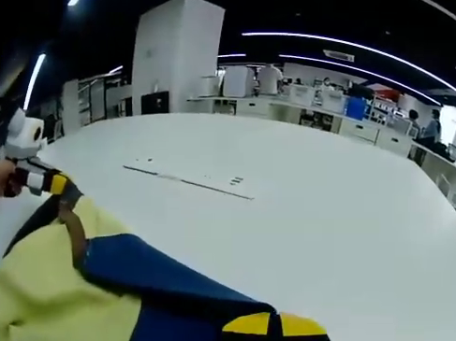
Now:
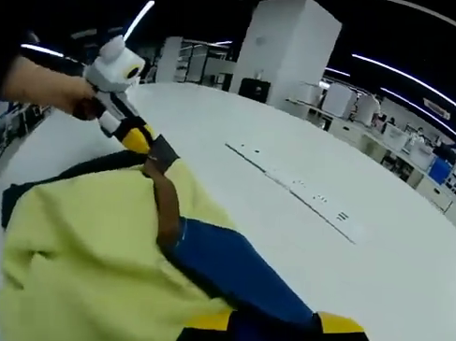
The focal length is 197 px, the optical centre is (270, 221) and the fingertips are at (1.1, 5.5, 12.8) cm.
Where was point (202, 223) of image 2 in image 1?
[102, 238]
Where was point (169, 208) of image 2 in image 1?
[76, 237]
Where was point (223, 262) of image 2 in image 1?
[123, 261]
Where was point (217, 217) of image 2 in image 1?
[114, 228]
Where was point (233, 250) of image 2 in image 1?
[129, 249]
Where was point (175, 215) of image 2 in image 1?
[82, 240]
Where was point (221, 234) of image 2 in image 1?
[117, 240]
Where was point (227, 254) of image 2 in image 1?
[125, 254]
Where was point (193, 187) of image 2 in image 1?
[96, 213]
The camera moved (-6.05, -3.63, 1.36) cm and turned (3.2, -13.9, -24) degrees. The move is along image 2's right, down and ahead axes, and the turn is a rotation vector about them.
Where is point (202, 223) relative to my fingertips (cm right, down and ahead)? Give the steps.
Match in image 1: (102, 238)
Lens distortion: too large to triangulate
Depth ≈ 16.2 cm
Right of the camera ≈ -5.8 cm
Down from the camera ≈ 0.2 cm
Offset = (right, down, depth) − fingertips = (-5.8, 0.2, 16.2) − (1.1, 5.5, 12.8) = (-6.9, -5.3, 3.4) cm
Would closing now pinch that exact spot? no
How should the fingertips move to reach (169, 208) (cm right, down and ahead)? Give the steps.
Match in image 1: (76, 237)
Lens distortion: too large to triangulate
Depth ≈ 16.3 cm
Right of the camera ≈ -9.3 cm
Down from the camera ≈ -1.2 cm
Offset = (right, down, depth) − fingertips = (-9.3, -1.2, 16.3) − (1.1, 5.5, 12.8) = (-10.4, -6.7, 3.5) cm
Would closing now pinch that exact spot? no
